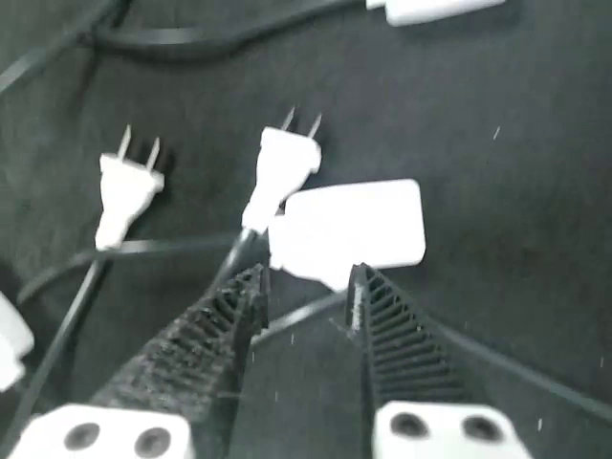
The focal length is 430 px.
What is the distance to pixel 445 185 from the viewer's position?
17.9 cm

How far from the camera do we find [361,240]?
16.4 cm

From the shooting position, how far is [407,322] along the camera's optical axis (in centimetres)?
10.6

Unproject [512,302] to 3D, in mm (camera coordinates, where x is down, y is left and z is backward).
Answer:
(33, -88, -182)

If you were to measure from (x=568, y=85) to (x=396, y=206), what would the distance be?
0.086 meters

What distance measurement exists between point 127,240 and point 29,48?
91 mm

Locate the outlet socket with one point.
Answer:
[349, 234]

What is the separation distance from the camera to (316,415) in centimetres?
19.1

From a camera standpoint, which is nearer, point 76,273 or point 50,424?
point 50,424

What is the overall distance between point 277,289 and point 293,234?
0.033 m

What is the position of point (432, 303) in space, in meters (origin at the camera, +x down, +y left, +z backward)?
(0.034, -0.056, -0.184)

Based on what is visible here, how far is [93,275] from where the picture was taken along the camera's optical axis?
0.626 ft

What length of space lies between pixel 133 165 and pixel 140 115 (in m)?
0.023

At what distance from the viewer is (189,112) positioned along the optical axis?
182 mm

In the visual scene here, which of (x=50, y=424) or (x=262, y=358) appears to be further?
(x=262, y=358)

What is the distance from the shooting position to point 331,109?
0.179 meters

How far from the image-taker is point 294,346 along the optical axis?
18.9cm

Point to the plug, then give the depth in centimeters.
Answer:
(282, 167), 16.8 centimeters
